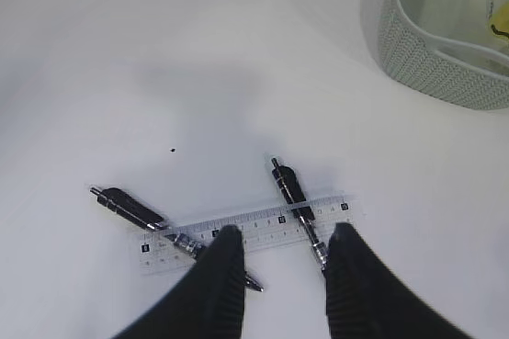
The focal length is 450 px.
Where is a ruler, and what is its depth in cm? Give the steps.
Pixel: (266, 229)
Edge pixels: (241, 214), (248, 252)
Apparent size = √((248 - 241)² + (252 - 214)²) = 39 px
Actual size ≈ 2.8 cm
Depth = focal length × actual size / apparent size = 450 × 2.8 / 39 = 32.3 cm
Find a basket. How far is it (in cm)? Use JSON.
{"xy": [465, 73], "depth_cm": 33.1}
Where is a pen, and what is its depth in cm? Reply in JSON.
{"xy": [114, 199], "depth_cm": 33.4}
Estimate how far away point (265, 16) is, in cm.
40.9
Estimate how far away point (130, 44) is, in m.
0.387
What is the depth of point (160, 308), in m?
0.079
